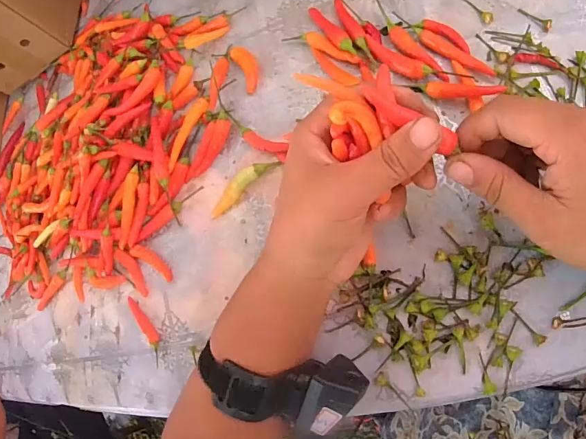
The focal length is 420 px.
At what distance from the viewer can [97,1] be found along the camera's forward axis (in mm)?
484

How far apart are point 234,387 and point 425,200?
0.176m

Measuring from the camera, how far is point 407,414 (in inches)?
20.57

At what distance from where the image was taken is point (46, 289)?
394 millimetres

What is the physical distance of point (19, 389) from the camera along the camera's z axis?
40.9cm

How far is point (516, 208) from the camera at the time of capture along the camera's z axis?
0.185 metres

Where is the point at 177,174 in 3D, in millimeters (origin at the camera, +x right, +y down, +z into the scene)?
(-98, -39, 351)

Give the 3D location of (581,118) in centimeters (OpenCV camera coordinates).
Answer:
(13.4, -4.8, 16.0)

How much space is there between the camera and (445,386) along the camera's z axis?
25.3 centimetres

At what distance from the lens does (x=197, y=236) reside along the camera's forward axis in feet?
1.124

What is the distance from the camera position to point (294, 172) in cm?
21.8

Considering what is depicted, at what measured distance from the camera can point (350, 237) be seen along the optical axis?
212 millimetres

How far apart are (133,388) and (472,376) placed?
11.14 inches

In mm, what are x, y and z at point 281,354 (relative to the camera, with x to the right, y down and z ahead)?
(-7, 79, 239)
